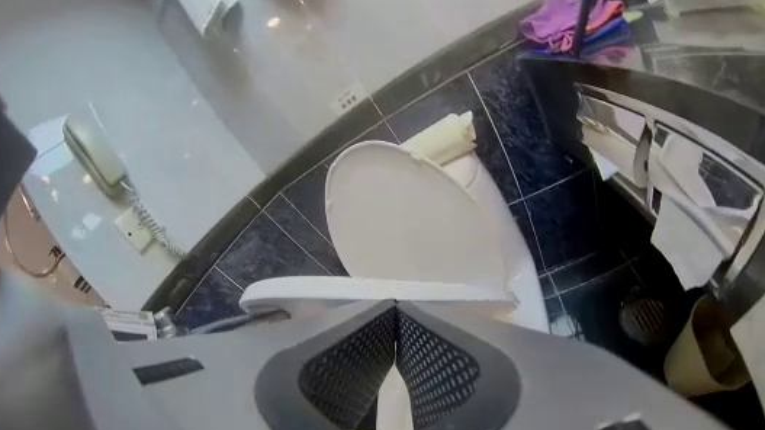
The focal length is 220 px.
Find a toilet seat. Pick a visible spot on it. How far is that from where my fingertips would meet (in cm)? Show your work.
Where the fingertips would meet: at (384, 294), depth ≈ 10.7 cm
Toilet seat: at (401, 222), depth ≈ 43.3 cm
Forward = object depth − fingertip depth = 43.3 − 10.7 = 32.6 cm
Right of the fingertips ≈ 1.4 cm
Down from the fingertips ≈ 1.0 cm
Total distance = √(forward² + right² + down²) = √(32.6² + 1.4² + 1.0²) = 32.6 cm
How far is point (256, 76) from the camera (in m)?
0.501
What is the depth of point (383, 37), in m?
0.429
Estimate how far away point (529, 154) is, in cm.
53.2
